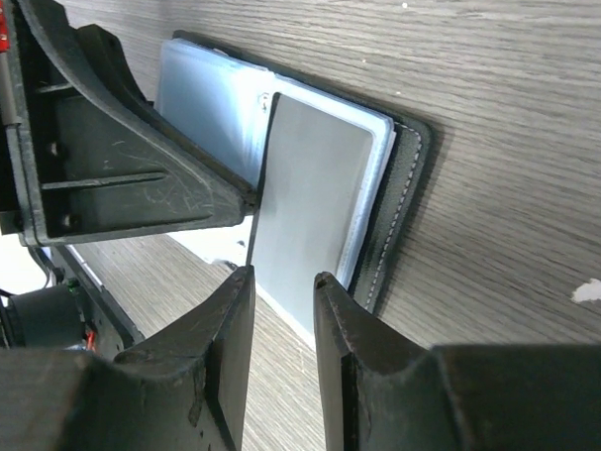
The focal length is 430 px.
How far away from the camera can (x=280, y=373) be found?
0.212 m

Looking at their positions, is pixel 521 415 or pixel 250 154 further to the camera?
pixel 250 154

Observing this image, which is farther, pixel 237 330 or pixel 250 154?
pixel 250 154

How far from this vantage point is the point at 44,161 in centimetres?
16.6

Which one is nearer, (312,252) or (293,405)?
(312,252)

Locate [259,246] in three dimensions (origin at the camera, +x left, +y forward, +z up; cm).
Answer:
(1.8, 19.1, -0.9)

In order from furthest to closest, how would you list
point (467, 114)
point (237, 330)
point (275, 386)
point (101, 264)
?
point (101, 264)
point (275, 386)
point (467, 114)
point (237, 330)

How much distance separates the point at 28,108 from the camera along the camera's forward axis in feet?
0.526

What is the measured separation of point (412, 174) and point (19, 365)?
12.5 cm

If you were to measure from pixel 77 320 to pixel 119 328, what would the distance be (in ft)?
0.204

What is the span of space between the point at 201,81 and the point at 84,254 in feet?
0.970

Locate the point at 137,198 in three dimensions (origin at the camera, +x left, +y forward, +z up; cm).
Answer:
(6.7, 17.5, 1.1)

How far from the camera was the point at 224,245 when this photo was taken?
0.709ft

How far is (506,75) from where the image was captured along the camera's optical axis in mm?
115

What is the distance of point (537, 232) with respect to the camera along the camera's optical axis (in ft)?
0.381

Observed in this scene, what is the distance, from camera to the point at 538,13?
4.20 inches

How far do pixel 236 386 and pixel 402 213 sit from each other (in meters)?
0.079

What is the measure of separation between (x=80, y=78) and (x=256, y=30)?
74mm

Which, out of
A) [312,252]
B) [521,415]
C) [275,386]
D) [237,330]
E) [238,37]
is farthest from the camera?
[275,386]

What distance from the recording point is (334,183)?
0.152 metres

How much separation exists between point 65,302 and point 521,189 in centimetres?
40.0

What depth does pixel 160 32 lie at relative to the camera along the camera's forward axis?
23.8 cm

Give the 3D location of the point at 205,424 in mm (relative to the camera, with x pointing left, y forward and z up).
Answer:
(15, 65, -30)
